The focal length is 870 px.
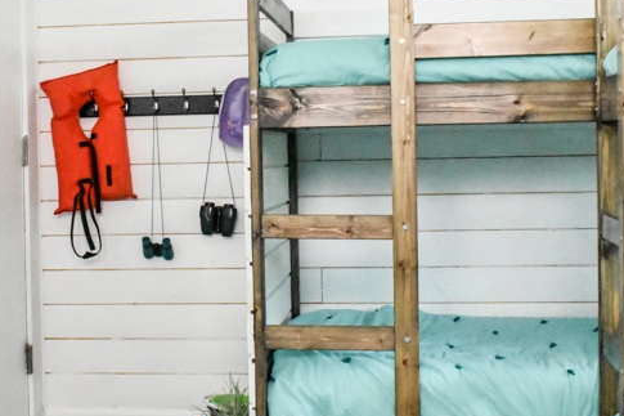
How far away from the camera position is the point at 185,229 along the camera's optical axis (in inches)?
133

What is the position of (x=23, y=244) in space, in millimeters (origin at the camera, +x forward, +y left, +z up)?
(3262, 1101, -138)

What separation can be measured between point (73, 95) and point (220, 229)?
2.48ft

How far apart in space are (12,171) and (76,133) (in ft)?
0.93

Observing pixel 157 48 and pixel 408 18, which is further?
pixel 157 48

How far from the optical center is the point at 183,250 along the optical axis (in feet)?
11.1

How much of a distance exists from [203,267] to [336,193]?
1.94 ft

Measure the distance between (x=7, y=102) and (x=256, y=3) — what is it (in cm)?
121

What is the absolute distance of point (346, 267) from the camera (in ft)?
11.0

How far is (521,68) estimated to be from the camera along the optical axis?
2.39m

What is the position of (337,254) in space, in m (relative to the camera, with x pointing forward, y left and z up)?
(3.34, -0.10, -0.18)

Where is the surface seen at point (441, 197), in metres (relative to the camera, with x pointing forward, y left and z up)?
(3.31, -0.48, 0.04)

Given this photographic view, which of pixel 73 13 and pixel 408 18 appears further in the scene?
pixel 73 13

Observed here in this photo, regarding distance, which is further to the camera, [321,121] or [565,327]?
[565,327]

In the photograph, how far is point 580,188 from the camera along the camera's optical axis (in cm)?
329

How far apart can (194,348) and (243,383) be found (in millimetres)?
233

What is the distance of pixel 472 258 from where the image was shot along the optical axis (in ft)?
10.9

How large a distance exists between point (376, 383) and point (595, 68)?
1.04 metres

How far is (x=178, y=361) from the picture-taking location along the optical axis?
3.40 meters

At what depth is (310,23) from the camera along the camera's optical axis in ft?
10.8

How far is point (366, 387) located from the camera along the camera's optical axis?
8.15ft
